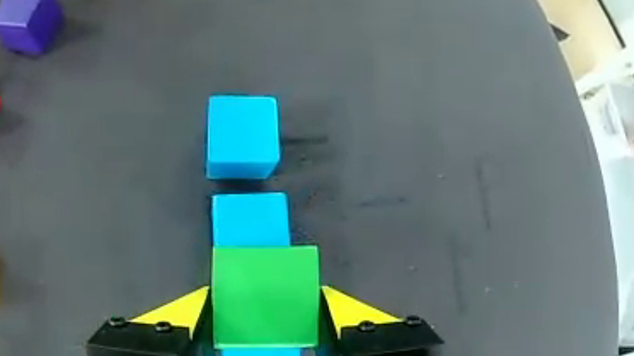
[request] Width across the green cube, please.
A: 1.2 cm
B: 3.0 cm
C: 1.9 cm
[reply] B
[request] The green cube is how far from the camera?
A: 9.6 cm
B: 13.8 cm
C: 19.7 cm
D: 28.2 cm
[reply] A
